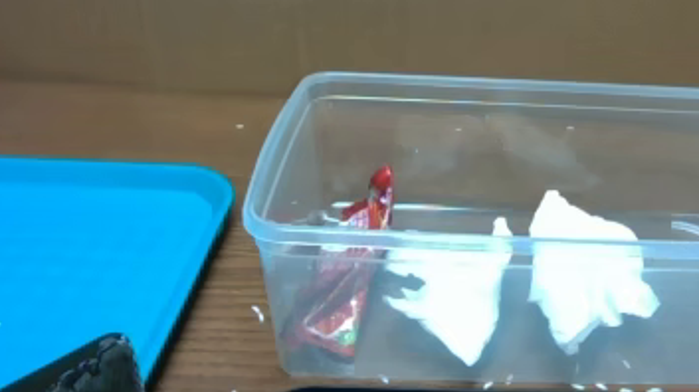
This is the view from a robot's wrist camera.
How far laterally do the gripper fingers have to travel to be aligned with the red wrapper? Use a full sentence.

Laterally, the red wrapper lies away from the gripper tips by 5.1 cm left.

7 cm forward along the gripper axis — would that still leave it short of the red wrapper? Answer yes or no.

Yes.

